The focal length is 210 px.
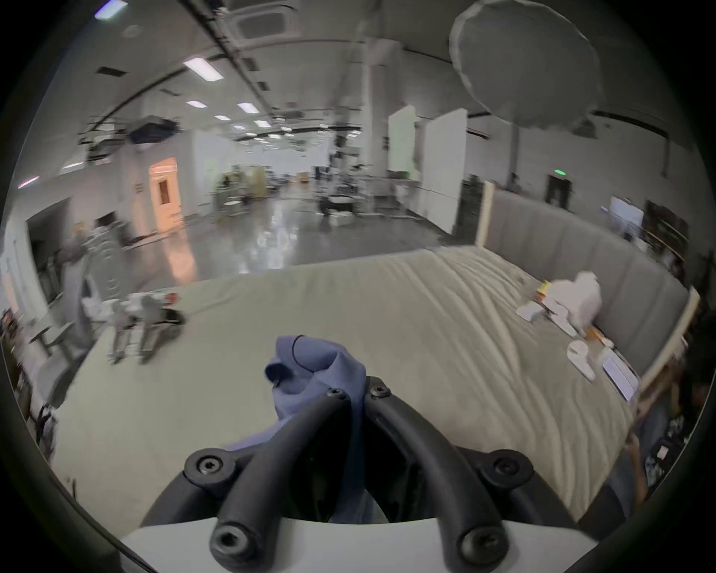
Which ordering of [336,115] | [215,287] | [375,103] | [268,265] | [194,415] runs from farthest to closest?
[336,115] → [375,103] → [268,265] → [215,287] → [194,415]

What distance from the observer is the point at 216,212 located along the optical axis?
4927mm

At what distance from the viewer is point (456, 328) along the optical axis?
54.1 centimetres

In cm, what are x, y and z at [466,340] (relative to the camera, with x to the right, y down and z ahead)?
(28.5, 14.1, 50.0)

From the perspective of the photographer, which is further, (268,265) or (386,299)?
(268,265)

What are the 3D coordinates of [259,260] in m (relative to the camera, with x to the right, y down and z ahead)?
(-1.144, -0.300, 2.268)

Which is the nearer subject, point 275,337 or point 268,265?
point 275,337

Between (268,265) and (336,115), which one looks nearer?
(268,265)

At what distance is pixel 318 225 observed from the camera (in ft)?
11.142

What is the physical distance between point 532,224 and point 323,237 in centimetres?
249.9

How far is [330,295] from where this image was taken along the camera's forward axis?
0.696 meters

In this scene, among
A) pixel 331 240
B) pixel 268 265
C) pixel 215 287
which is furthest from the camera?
pixel 331 240

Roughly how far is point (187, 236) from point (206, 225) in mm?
726

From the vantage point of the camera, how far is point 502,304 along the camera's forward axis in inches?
24.26

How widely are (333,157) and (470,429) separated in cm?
402.8

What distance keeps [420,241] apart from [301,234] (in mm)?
1698

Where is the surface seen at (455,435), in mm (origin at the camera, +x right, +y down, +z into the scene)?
(176, 269, 294)

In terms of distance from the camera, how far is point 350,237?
2.767 meters

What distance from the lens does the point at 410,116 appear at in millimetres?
2847

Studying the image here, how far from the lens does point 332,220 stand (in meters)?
3.275

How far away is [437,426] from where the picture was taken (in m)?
0.315

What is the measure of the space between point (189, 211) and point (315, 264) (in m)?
6.530

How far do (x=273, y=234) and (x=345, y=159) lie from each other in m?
1.872
